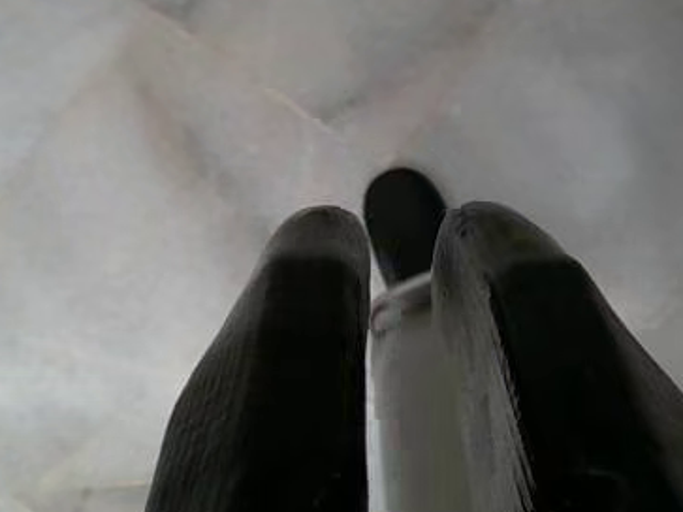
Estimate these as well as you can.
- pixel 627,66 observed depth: 24.1 inches
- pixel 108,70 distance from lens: 26.4 inches
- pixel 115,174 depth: 27.0 inches
